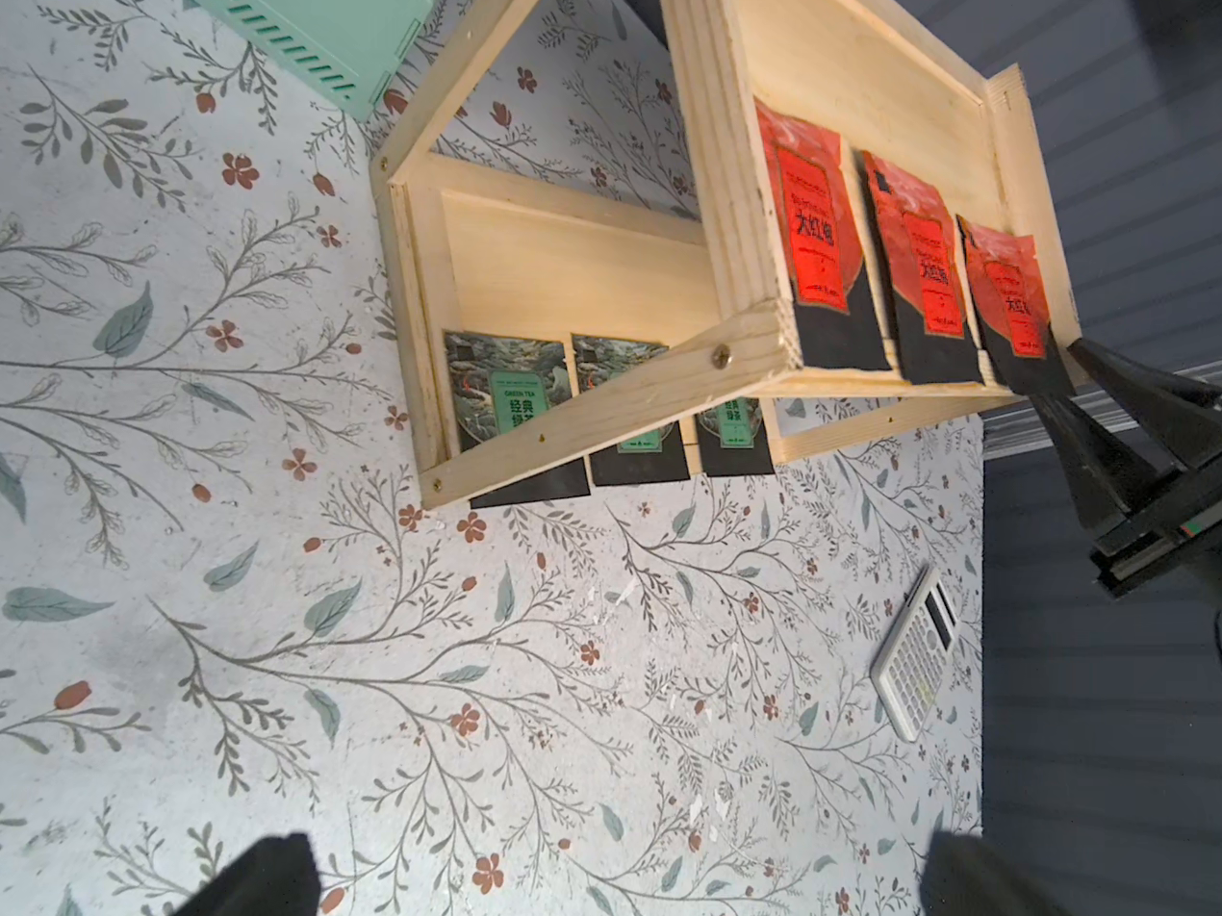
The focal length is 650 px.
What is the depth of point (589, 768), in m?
0.384
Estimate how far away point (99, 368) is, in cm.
26.6
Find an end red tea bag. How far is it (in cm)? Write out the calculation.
Location: (833, 298)
Edge pixels: (793, 119), (847, 368)
Span in the image = √((847 − 793)² + (368 − 119)²) = 255 px
Real span ≈ 8.3 cm
Distance = focal length × real span ÷ span in the image = 650 × 8.3 ÷ 255 = 21.2 cm
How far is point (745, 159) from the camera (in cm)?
17.9
